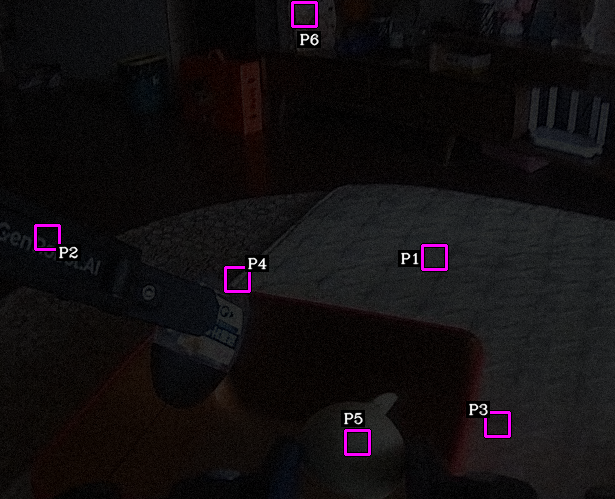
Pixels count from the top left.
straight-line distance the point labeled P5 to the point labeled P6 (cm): 233.9
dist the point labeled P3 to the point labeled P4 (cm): 25.1
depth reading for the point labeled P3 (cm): 32.7
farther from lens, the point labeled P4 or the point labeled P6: point labeled P6
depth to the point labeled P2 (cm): 12.0
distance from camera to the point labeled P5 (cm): 12.7
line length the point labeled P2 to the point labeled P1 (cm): 42.0
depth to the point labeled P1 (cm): 50.5
